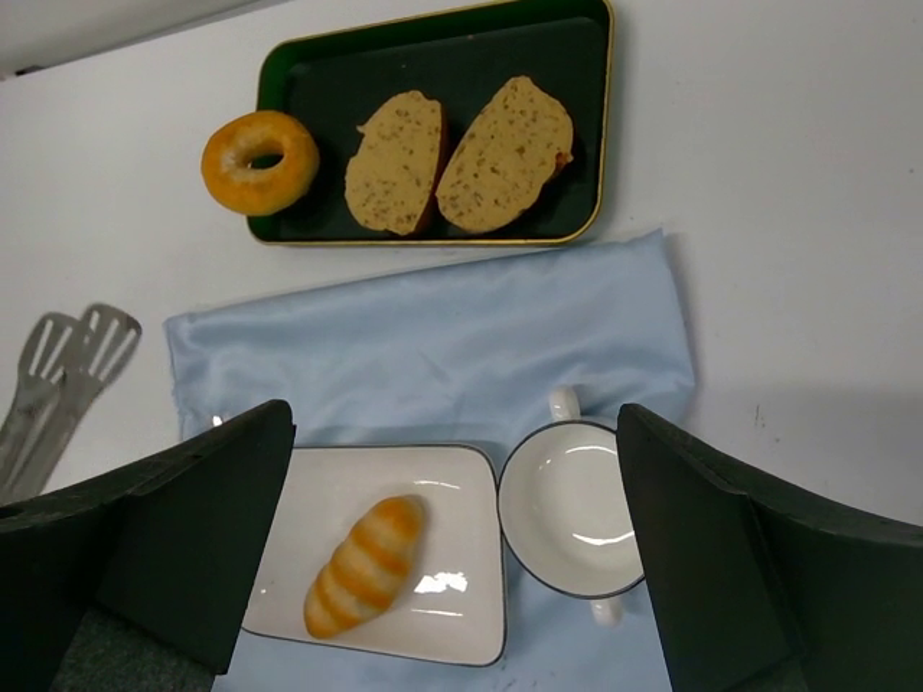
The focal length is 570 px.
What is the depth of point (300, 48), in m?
0.493
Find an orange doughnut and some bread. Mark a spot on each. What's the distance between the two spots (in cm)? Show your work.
Orange doughnut: at (241, 188), depth ≈ 46.3 cm
Bread: at (514, 147), depth ≈ 39.7 cm
Gap across the image ≈ 21.9 cm
Depth gap = 46.3 - 39.7 = 6.6 cm
Straight-line distance = √(gap across the image² + depth gap²) = √(21.9² + 6.6²) = 22.9 cm
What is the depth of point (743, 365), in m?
0.357
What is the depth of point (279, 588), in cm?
47.4
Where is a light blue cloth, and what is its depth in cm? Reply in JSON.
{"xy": [447, 353], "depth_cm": 43.0}
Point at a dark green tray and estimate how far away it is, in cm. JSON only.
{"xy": [328, 80], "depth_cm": 49.2}
